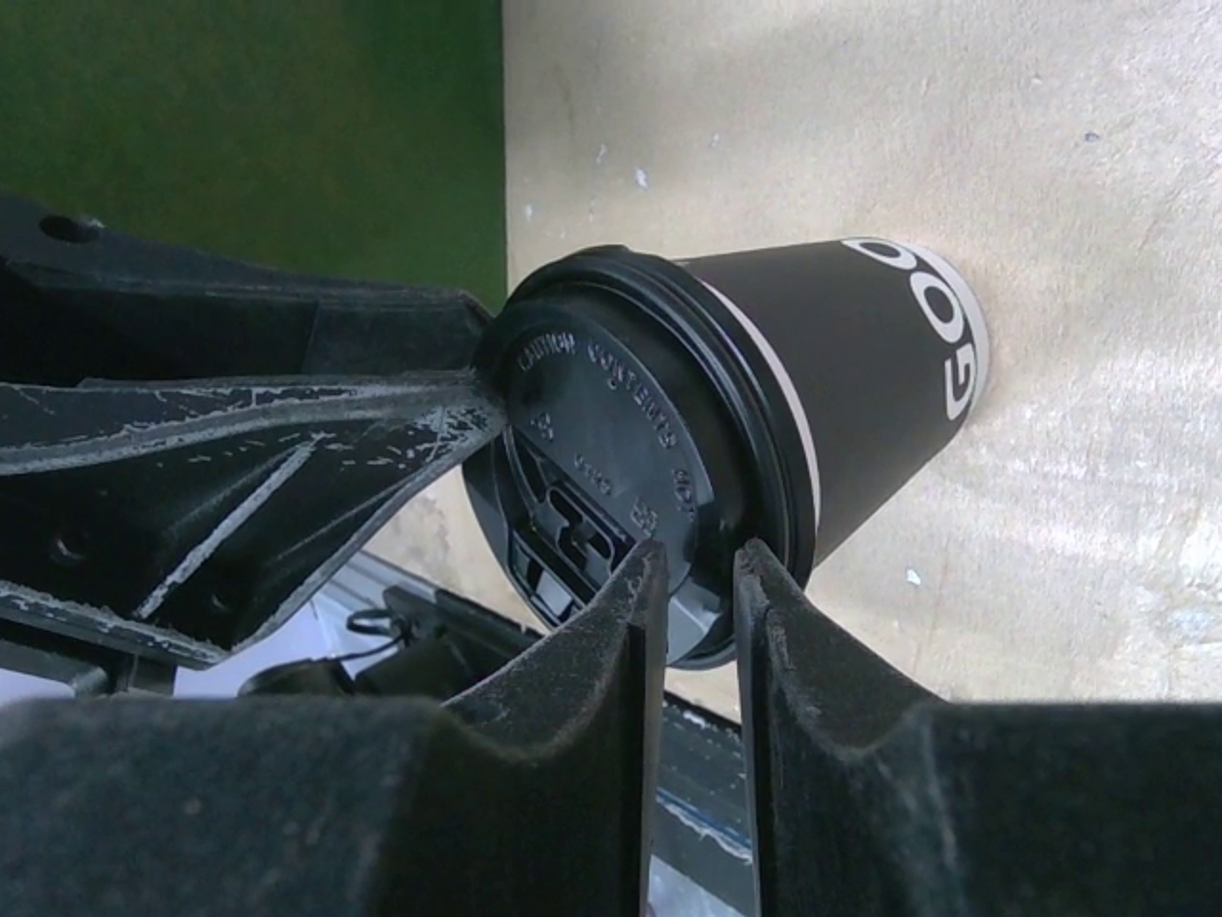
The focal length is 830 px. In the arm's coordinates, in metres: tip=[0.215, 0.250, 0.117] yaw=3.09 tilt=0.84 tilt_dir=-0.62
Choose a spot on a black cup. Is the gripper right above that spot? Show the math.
Black cup: at (737, 390)
Going straight down, the gripper lands at: (703, 555)
Gap right in the picture ≈ 0.001 m
Gap up in the picture ≈ 0.029 m
Picture right, in the arm's axes = (cos(yaw), sin(yaw)) = (cos(3.09), sin(3.09)) = (-0.999, 0.052)
Picture up, in the arm's axes = (-sin(yaw), cos(yaw)) = (-0.052, -0.999)
Move = gap right · picture right + gap up · picture up = 0.001 · (-0.999, 0.052) + 0.029 · (-0.052, -0.999) = (-0.003, -0.029) m
New position = tip + move = (0.215, 0.250) + (-0.003, -0.029) = (0.212, 0.221) m
Length of the move = √((-0.003)² + (-0.029)²) = 0.029 m
Lined up (within 0.02 m)? 0.029 ≥ 0.02, so no
